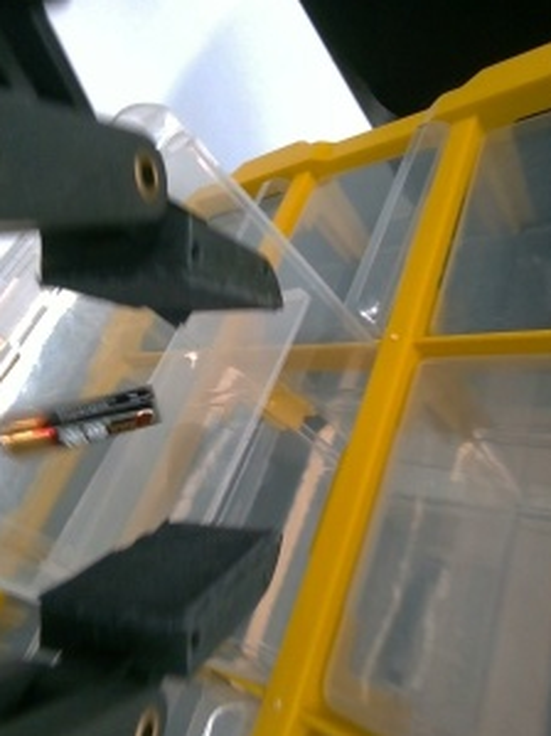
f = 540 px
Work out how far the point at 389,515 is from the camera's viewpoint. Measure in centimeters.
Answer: 16.5 centimeters
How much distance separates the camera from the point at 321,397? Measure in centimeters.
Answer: 21.1 centimeters
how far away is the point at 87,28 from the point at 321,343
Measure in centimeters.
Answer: 27.3 centimeters
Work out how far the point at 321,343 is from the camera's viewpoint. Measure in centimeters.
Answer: 21.0 centimeters
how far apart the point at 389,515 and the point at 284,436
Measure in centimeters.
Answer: 6.2 centimeters
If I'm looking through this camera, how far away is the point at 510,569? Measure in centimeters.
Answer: 13.6 centimeters
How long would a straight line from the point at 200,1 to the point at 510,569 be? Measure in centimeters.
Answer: 43.7 centimeters
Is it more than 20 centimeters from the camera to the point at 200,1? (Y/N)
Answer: Y
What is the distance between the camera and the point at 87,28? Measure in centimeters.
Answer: 33.4 centimeters
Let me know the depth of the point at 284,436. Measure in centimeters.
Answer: 21.5 centimeters
